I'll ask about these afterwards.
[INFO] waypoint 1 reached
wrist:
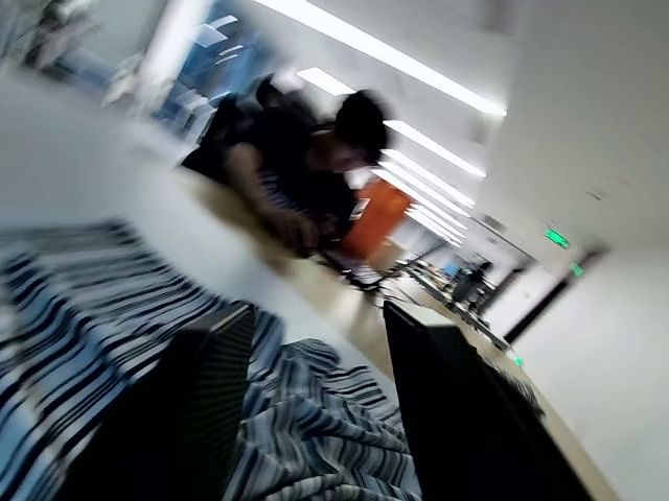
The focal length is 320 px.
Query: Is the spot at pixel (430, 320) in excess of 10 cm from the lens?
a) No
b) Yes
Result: a
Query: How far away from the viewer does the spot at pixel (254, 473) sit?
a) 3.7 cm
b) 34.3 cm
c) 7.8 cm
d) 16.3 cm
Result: d
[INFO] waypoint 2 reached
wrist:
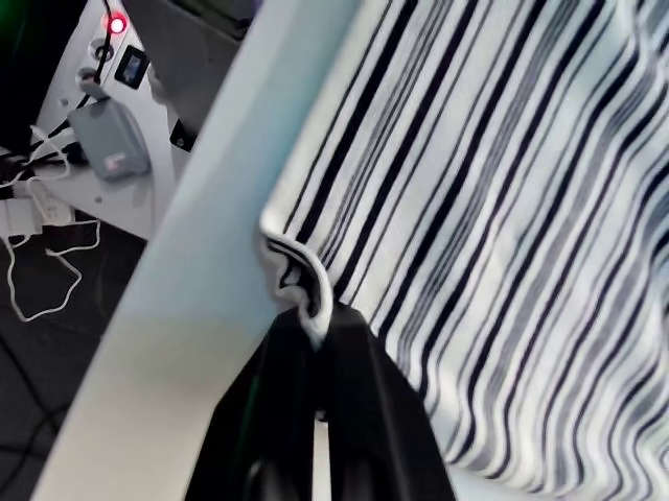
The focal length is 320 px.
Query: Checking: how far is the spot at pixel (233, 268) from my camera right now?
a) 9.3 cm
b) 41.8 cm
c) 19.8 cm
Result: a
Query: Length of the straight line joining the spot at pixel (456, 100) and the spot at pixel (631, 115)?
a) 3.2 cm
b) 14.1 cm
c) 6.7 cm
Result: c
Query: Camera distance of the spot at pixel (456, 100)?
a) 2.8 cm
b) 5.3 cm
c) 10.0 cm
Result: c
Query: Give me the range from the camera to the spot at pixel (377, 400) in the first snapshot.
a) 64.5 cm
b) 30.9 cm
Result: b
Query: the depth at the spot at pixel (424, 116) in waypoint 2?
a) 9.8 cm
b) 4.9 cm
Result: a
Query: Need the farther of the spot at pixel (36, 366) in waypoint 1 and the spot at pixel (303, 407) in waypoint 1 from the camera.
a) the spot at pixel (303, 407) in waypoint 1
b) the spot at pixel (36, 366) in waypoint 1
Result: a
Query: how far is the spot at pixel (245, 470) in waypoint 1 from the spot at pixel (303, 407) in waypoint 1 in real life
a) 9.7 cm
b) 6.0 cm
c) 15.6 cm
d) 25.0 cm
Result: b
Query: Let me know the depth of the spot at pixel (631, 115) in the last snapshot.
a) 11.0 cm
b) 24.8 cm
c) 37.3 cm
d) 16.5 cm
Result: a
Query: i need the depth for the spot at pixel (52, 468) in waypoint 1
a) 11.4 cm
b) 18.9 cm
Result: a
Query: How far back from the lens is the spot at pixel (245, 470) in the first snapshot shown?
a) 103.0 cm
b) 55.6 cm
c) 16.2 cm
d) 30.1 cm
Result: c
